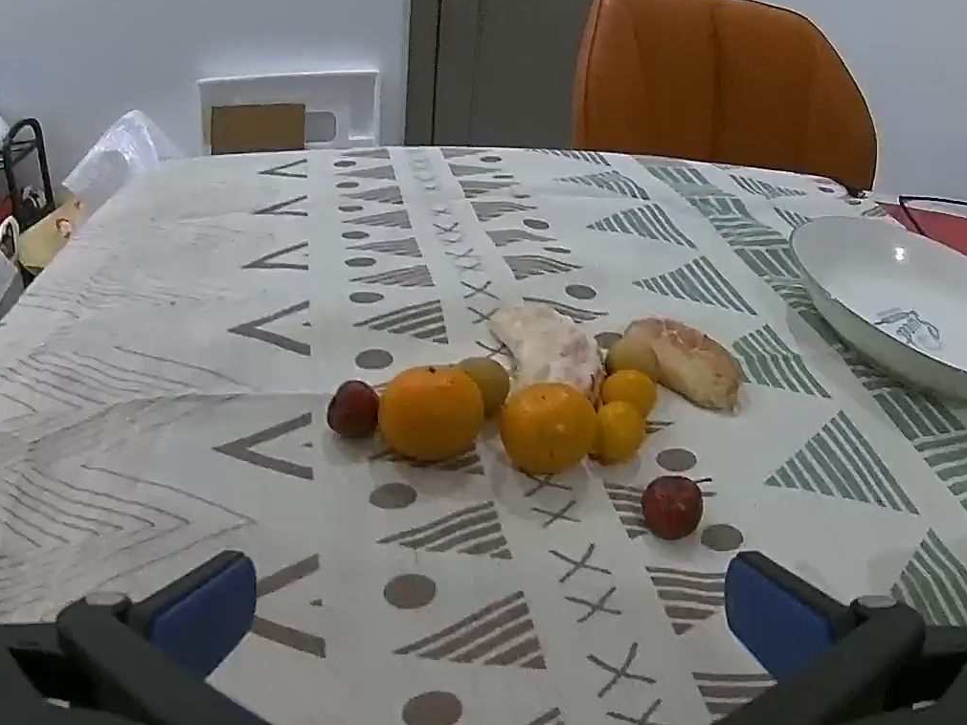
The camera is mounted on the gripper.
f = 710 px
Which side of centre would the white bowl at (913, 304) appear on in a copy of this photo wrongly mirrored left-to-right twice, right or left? right
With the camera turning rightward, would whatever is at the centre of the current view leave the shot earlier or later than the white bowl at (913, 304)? earlier
